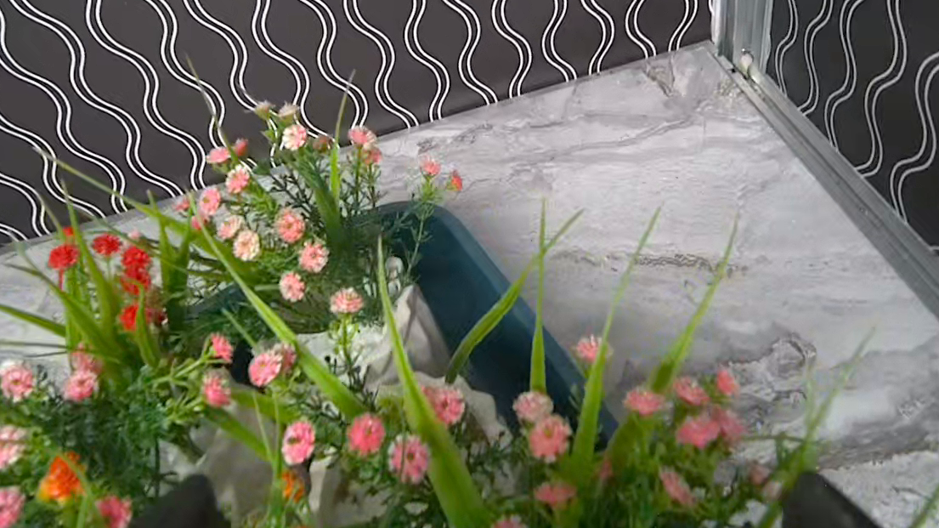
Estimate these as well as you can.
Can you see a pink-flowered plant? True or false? true
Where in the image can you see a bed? No bed in view, so I can't say.
